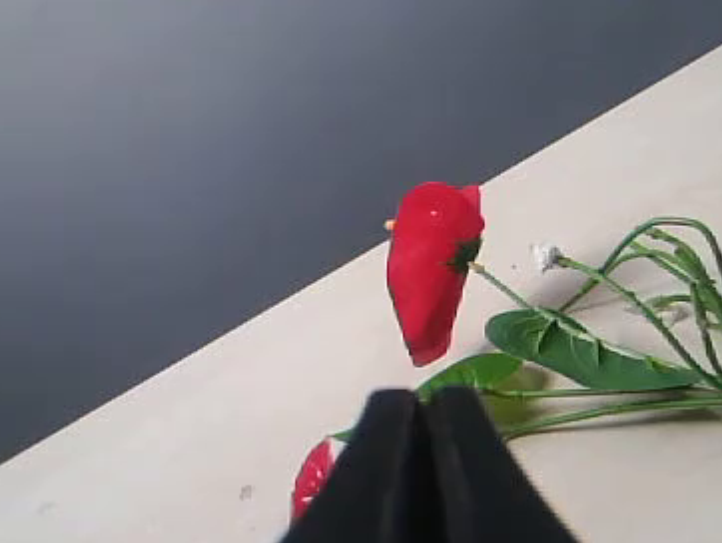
Question: What distance separates the spot at (563, 110) from the camera? Answer in a sentence.
Answer: I'd estimate 104.1 cm.

Question: How far back from the lens is the spot at (695, 2)? Tell me briefly.
Answer: Around 102.7 cm.

Question: What's the depth of the spot at (407, 134) in this frame? Answer in a sentence.
Answer: It's about 101.7 cm away.

Question: how about the red flower at (435, 268), is it farther than 28 cm from the camera
True or false?
Answer: True.

Question: Of the two, the spot at (330, 348) and the spot at (6, 320), which is closest to the camera? Answer in a sentence.
Answer: The spot at (330, 348) is closest.

Question: How far back from the lens is the spot at (122, 152)? Tell me briefly.
Answer: Depth: 96.6 cm.

